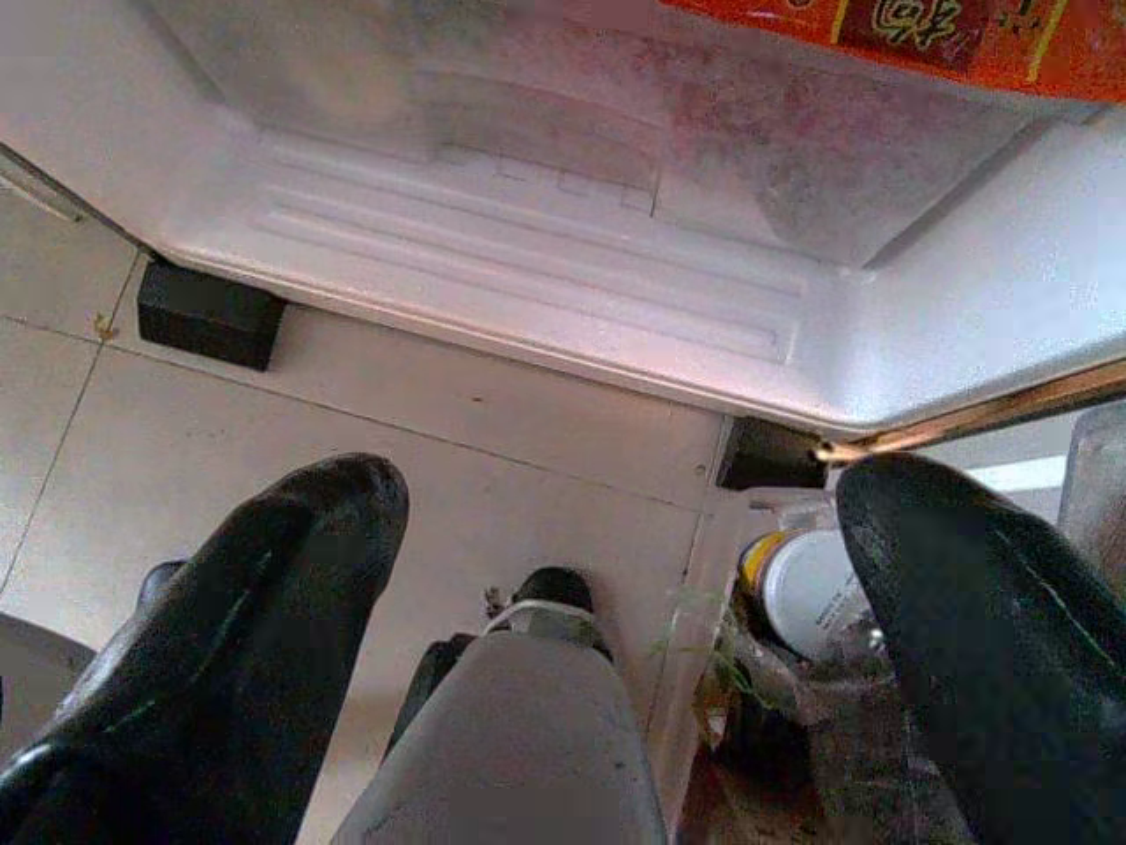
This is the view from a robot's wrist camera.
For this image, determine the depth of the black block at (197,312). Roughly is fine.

Maybe 24 in.

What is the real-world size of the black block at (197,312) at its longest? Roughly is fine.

It measures roughly 5 in.

